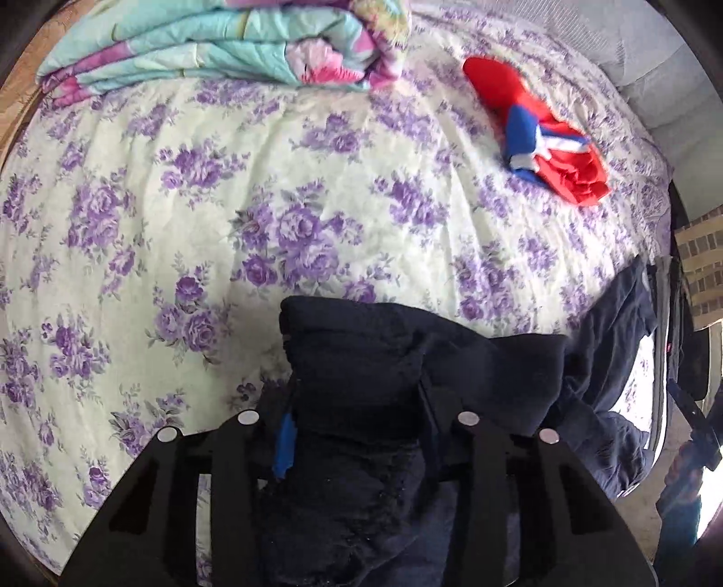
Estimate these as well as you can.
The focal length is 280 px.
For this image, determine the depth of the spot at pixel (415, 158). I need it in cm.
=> About 20.5 centimetres.
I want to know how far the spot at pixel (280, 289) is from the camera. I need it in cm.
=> About 15.8 centimetres.
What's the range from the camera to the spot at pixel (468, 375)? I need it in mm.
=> About 152 millimetres.
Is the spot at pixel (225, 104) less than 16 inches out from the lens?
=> Yes.
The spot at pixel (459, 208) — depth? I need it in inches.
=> About 8.5 inches.
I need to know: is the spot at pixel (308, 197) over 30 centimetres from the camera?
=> No.
